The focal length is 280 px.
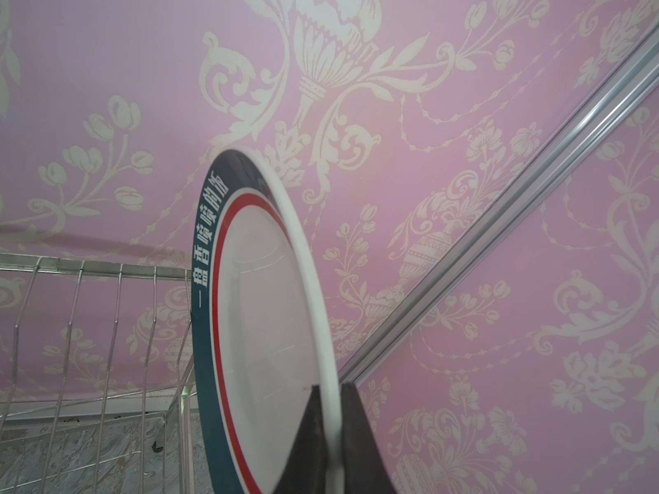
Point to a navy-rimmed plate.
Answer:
(260, 320)

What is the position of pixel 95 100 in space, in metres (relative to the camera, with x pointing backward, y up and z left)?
(-0.213, 0.106, 0.180)

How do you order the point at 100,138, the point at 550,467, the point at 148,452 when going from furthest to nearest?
the point at 148,452 → the point at 550,467 → the point at 100,138

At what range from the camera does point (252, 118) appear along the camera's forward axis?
0.252 m

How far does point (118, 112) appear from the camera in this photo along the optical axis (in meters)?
0.222

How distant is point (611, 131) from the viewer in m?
0.336

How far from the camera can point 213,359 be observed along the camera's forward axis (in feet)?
0.654

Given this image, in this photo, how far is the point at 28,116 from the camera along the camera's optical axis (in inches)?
8.23

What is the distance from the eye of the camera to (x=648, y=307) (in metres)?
0.287

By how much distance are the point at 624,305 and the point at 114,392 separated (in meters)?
0.681

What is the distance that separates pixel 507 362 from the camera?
384 millimetres

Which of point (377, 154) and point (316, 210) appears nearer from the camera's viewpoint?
point (377, 154)

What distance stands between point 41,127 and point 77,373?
32.6 centimetres

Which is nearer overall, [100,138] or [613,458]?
[100,138]

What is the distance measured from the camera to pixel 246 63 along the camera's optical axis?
8.82 inches

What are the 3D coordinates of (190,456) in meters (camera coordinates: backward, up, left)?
(-0.309, -0.215, 0.152)

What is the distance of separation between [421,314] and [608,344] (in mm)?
240

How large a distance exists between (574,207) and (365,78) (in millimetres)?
315
